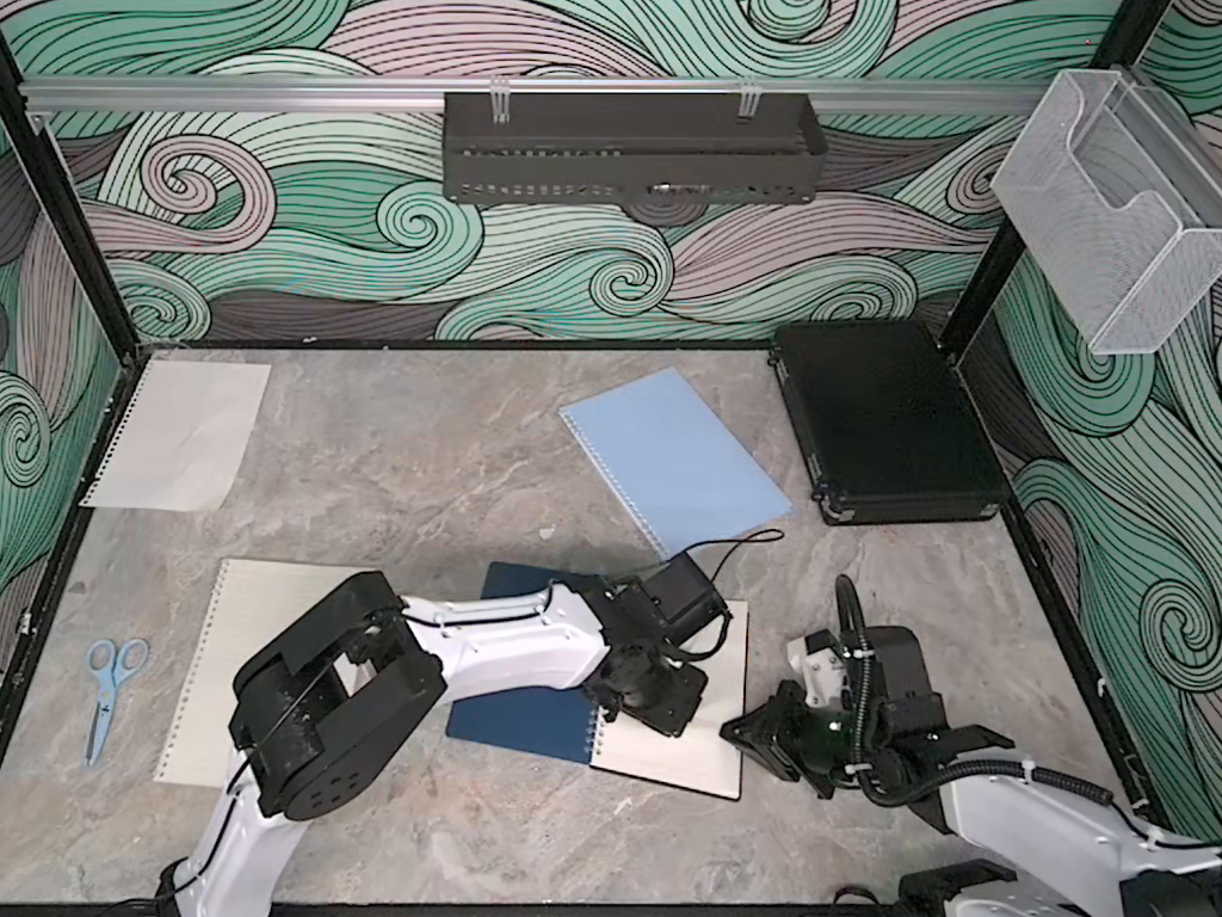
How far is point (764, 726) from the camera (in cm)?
78.6
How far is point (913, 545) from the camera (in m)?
1.022
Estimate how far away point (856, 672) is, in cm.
73.1
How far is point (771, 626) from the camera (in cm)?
95.1
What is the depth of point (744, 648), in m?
0.924
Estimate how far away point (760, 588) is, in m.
0.990
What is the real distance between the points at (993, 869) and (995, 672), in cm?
30.4
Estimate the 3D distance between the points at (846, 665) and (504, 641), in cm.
34.8
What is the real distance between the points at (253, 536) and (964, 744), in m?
0.756
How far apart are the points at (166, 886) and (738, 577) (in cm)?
65.3
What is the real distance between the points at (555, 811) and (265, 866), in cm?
33.3
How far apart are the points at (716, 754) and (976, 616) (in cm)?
35.3
